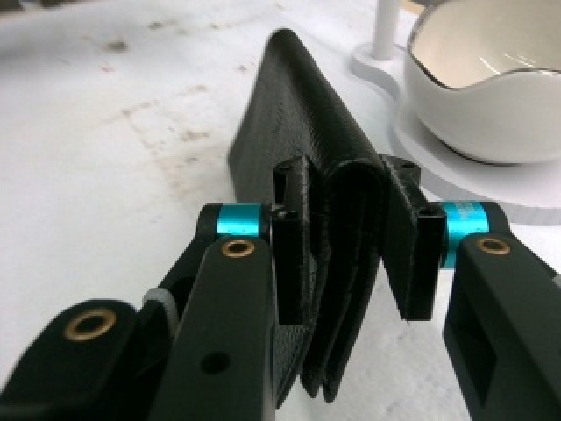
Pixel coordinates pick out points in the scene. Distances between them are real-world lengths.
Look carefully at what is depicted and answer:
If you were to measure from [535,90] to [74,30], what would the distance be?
0.503 metres

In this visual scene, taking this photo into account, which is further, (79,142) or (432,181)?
(79,142)

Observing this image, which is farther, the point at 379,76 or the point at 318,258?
the point at 379,76

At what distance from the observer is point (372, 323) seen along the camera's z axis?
18.4 centimetres

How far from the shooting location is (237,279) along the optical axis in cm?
6.7

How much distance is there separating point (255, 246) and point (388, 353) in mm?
126

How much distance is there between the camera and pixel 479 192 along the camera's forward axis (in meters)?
0.223

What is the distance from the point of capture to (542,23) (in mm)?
244

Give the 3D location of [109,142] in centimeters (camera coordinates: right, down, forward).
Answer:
(-13.2, -5.3, 30.8)

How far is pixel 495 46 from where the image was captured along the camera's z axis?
0.267m

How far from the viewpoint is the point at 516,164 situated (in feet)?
0.773

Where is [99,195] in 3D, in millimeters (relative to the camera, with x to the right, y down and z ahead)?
(-120, -10, 265)

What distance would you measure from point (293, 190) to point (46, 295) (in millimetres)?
181

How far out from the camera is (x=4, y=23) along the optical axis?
50.3 cm

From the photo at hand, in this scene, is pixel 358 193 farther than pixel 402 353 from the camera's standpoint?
No

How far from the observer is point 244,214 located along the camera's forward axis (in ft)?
0.301

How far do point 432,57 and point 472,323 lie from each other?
0.242 meters
